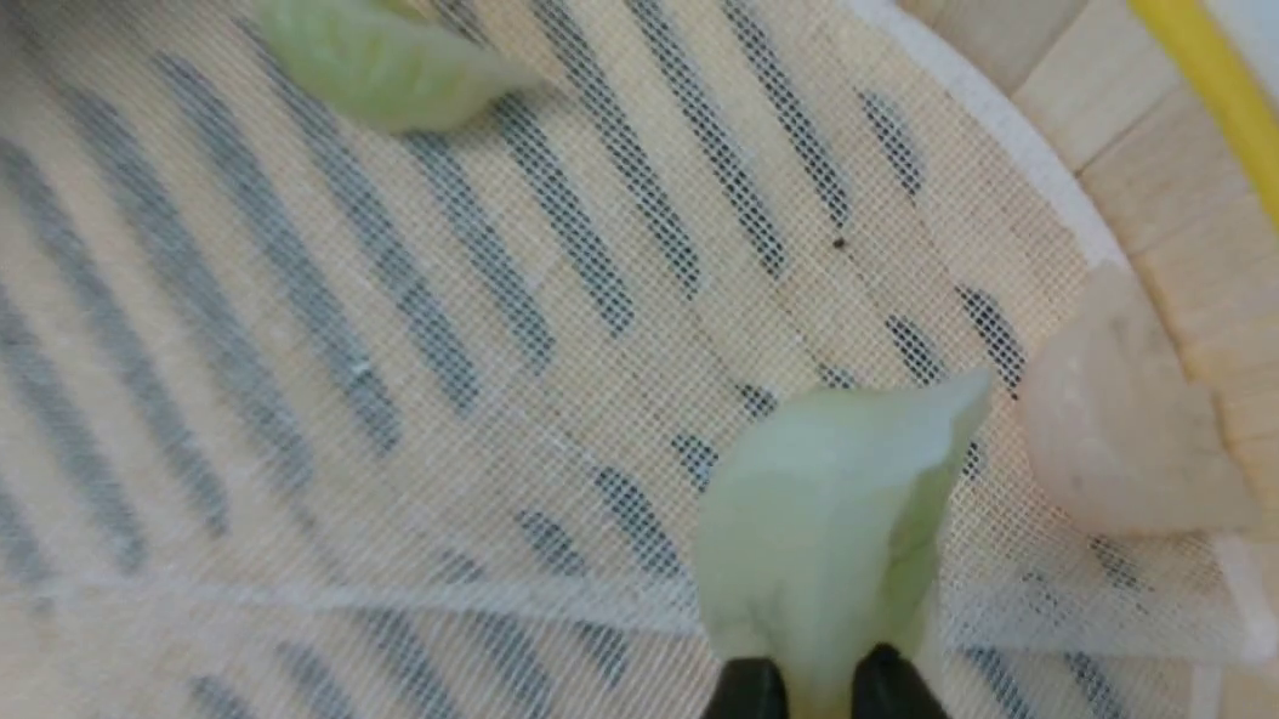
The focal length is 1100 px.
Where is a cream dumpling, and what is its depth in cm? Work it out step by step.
Position in the image: (1123, 439)
Edge pixels: (1039, 482), (1195, 383)
Apparent size = √((1195 - 1039)² + (482 - 383)²) = 185 px
Physical size ≈ 3.0 cm
Depth = focal length · physical size / apparent size = 1100 · 3.0 / 185 = 17.8 cm
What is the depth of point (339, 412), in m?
0.166
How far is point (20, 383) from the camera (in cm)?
16.0
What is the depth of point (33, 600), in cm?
15.9
